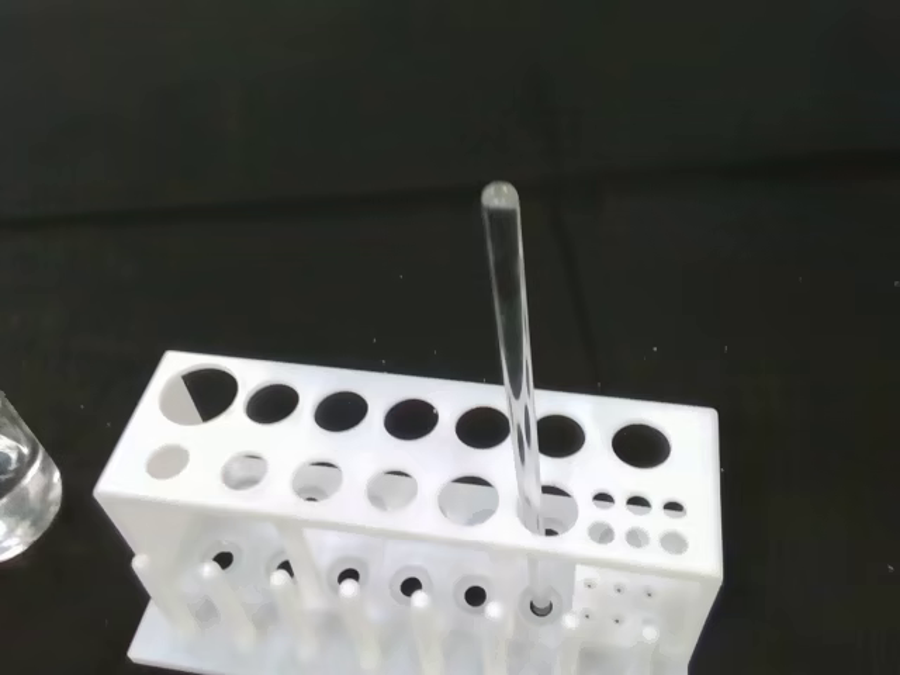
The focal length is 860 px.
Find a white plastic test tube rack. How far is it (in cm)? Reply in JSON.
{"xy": [317, 519], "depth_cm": 30.6}
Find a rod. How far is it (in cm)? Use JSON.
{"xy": [501, 214], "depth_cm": 17.5}
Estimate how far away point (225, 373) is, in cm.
36.4
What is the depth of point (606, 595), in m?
0.36
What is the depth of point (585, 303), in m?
0.49
